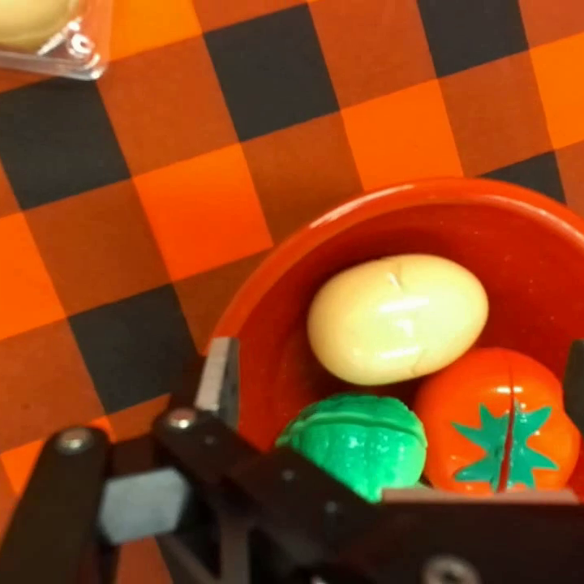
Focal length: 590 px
Operator: After a horizontal flip (left swapped with right), which half of the image would the tomato seen at (504, 439) be in, left or right?
Robot: left
Operator: To put a marker next to the tomato seen at (504, 439) on the side nearest the egg seen at (400, 309), should it go on the left or right of the tomato seen at (504, 439) in the photo?
Robot: left
Operator: When a scanner sweeps this picture from top to bottom, does it reach the tomato seen at (504, 439) earlier than the egg seen at (400, 309)?
Robot: no
